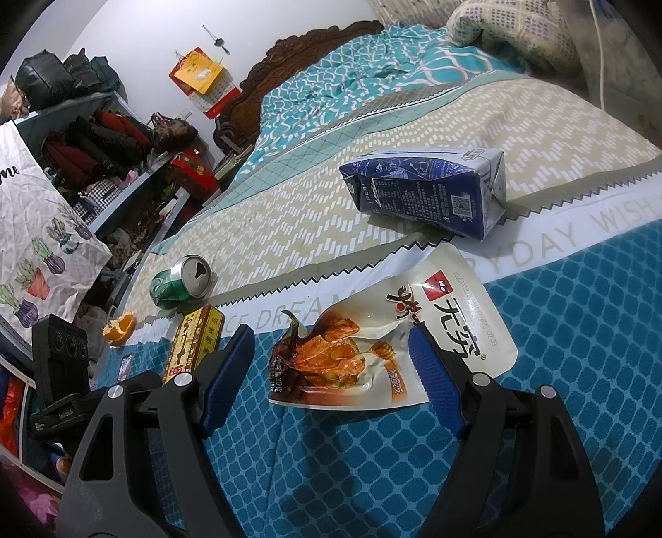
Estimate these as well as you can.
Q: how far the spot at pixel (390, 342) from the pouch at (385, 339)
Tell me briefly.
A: That's roughly 0.1 inches.
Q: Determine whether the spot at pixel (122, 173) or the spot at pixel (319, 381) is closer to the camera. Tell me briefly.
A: The spot at pixel (319, 381) sits closer.
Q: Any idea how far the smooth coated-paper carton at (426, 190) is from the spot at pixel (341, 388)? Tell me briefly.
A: My estimate is 4.7 inches.
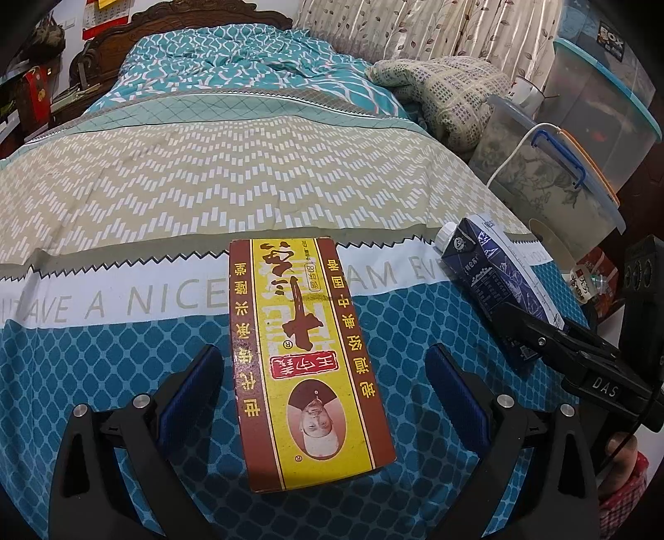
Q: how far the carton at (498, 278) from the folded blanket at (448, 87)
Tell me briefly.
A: That's roughly 25.2 inches.
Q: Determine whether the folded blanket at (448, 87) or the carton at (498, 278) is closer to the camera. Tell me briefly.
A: The carton sits closer.
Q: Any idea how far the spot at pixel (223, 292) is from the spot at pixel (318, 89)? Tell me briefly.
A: My estimate is 23.4 inches.
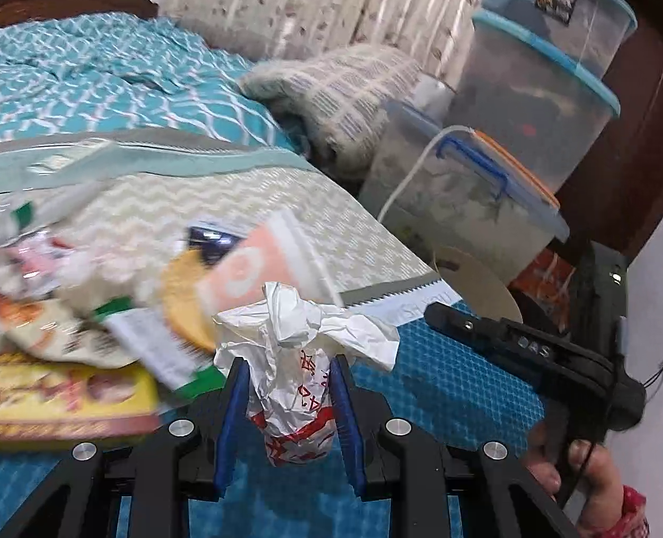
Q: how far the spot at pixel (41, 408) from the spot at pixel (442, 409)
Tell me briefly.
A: That's roughly 12.5 inches.
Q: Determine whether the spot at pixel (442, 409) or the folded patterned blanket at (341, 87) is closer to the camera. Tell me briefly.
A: The spot at pixel (442, 409) sits closer.
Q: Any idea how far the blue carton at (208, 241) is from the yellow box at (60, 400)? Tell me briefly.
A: My estimate is 6.5 inches.
